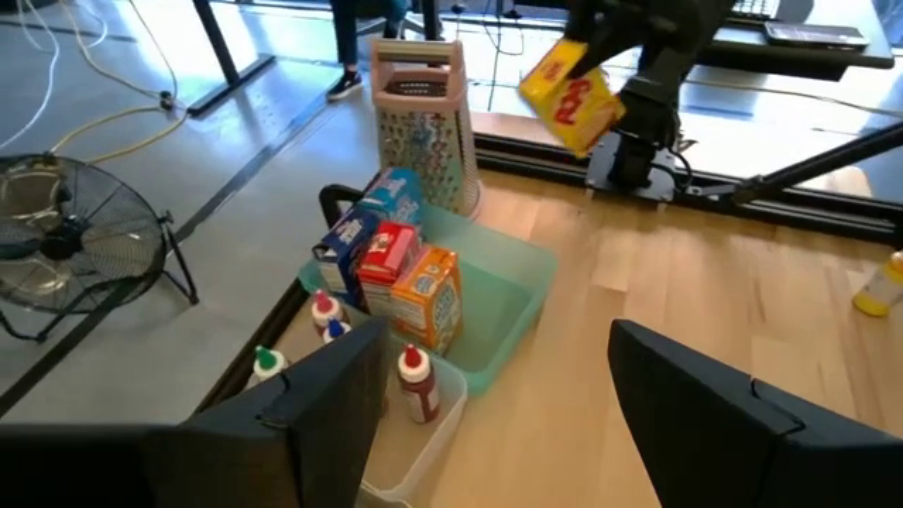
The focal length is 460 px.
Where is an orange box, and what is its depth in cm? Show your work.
Pixel: (428, 288)
Endpoints: (423, 247), (429, 347)
Apparent size = √((429 - 423)² + (347 - 247)²) = 100 px
Physical size ≈ 10.2 cm
Distance from the camera = focal length × physical size / apparent size = 460 × 10.2 / 100 = 46.9 cm
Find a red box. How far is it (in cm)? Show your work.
Pixel: (392, 249)
Endpoints: (368, 306), (403, 224)
Apparent size = √((403 - 368)² + (306 - 224)²) = 89 px
Physical size ≈ 9.3 cm
Distance from the camera = focal length × physical size / apparent size = 460 × 9.3 / 89 = 48.1 cm
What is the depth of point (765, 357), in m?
0.508
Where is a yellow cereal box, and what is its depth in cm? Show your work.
Pixel: (574, 105)
Endpoints: (546, 124), (600, 70)
Apparent size = √((600 - 546)² + (124 - 70)²) = 76 px
Physical size ≈ 8.0 cm
Distance from the camera = focal length × physical size / apparent size = 460 × 8.0 / 76 = 48.4 cm
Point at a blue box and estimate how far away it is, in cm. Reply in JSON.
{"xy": [392, 199], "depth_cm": 51.9}
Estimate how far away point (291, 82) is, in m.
2.916
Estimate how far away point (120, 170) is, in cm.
229.1
